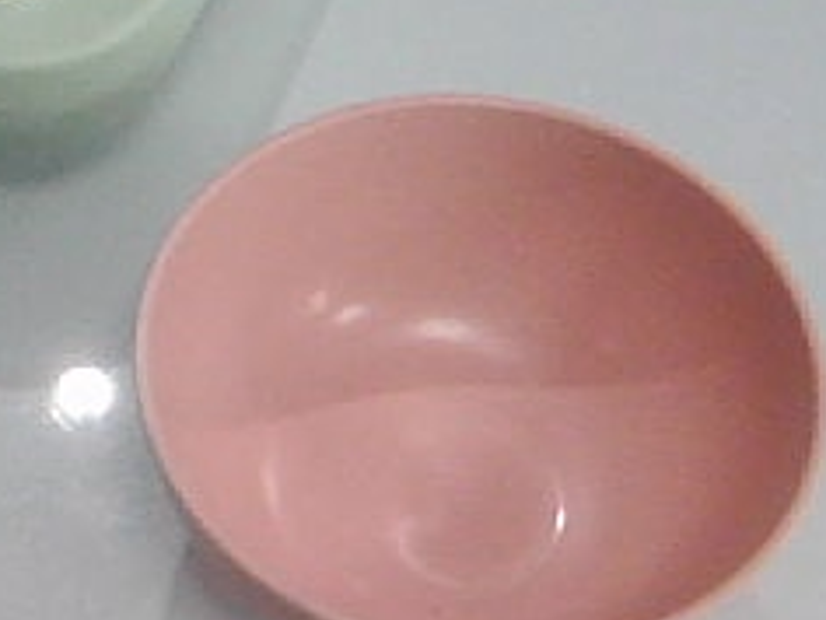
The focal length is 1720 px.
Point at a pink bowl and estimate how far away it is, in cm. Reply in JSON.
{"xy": [481, 387], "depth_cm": 38.6}
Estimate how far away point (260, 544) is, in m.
0.36
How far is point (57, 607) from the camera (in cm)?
37.3
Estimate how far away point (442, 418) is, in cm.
38.2
